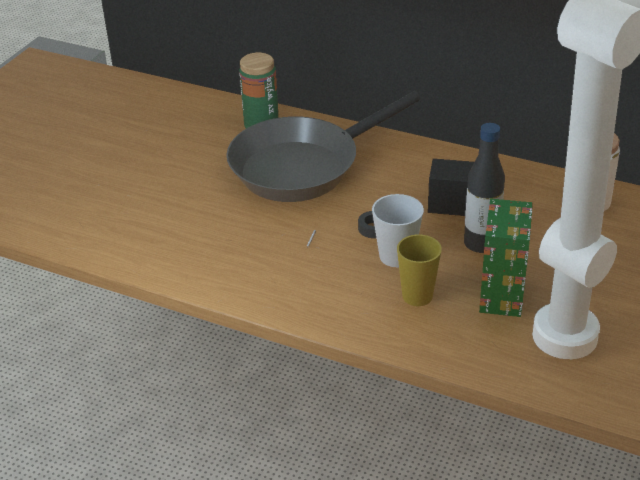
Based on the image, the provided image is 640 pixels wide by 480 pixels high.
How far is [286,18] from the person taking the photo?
247.7 centimetres

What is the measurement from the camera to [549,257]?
1570mm

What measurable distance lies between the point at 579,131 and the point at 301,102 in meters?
1.260

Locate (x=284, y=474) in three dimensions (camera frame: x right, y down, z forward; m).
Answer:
(-0.087, 0.572, 2.670)

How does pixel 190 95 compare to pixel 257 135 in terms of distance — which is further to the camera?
pixel 190 95

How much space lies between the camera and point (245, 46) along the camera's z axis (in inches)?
101.39

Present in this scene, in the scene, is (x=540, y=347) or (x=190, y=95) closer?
(x=540, y=347)

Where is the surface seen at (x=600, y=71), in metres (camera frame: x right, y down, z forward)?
(0.344, -0.207, 1.344)

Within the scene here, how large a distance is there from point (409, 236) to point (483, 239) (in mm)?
166

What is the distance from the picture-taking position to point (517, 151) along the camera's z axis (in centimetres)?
241.7

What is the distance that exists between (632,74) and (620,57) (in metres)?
0.919

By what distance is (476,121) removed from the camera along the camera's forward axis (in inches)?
95.18

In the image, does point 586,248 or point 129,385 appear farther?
point 129,385

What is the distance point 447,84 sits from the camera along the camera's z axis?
239.3 cm

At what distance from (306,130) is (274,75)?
0.399ft

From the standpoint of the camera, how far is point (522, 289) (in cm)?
168.6

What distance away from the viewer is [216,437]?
9.085 feet
